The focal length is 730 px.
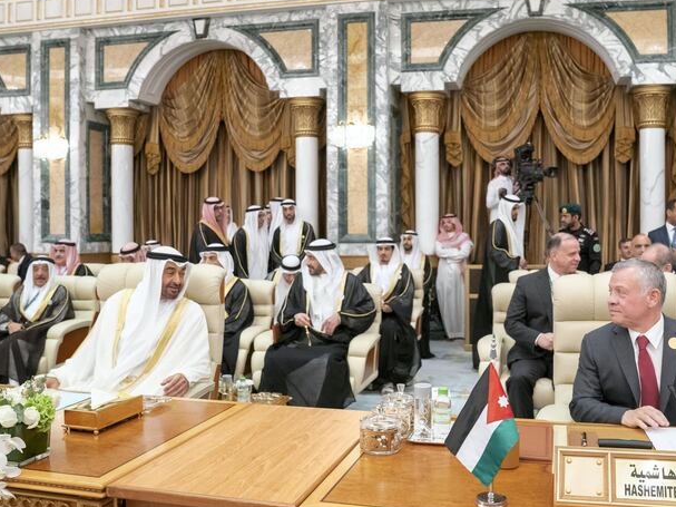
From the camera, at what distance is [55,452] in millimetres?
2130

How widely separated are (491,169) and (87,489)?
7.78 meters

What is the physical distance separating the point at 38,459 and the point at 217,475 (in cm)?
53

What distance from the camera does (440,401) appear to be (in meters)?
2.27

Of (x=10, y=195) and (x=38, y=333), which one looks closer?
(x=38, y=333)

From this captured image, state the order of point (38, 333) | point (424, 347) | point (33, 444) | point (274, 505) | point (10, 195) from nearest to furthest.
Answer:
point (274, 505), point (33, 444), point (38, 333), point (424, 347), point (10, 195)

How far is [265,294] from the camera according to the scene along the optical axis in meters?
5.86

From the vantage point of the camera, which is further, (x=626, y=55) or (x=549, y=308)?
(x=626, y=55)

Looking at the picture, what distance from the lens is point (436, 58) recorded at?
27.3 feet

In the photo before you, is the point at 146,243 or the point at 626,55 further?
the point at 146,243

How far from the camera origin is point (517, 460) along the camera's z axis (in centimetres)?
196

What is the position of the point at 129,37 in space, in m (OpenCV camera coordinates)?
(-2.62, -2.72, 9.26)

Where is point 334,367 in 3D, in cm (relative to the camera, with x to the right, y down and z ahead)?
(-2, 72, 466)

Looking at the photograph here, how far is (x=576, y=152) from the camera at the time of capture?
8769 millimetres

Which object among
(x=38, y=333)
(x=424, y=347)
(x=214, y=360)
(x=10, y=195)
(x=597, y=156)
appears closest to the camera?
(x=214, y=360)

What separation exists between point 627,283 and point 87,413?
6.00 ft

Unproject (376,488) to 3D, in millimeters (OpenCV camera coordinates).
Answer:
(96, 578, 1811)

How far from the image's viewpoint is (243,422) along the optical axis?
2450 mm

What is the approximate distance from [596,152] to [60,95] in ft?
22.0

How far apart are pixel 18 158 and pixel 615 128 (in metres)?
7.88

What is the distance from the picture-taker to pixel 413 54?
27.5ft

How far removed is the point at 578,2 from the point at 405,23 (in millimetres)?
1904

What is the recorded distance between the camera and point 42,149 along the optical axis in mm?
9453
